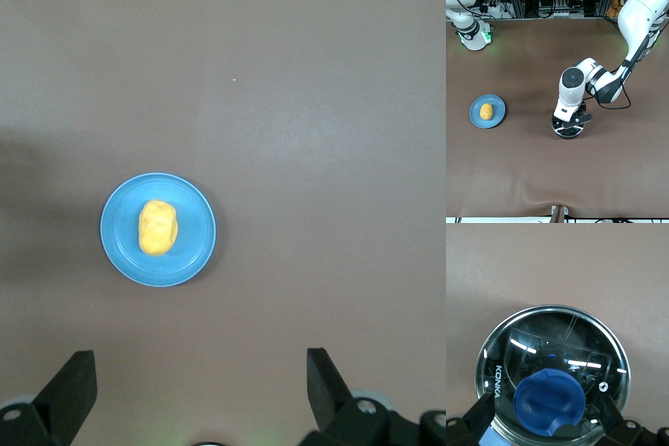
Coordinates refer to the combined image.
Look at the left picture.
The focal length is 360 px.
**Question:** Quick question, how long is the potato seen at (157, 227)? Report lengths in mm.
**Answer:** ~92 mm.

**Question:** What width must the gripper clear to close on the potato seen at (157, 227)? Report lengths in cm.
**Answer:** ~6.4 cm.

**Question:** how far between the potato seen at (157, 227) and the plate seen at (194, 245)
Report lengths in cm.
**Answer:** ~8.2 cm.

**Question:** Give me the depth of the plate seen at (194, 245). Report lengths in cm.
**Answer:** ~63.8 cm.

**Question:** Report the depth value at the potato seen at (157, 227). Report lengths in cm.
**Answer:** ~58.9 cm.

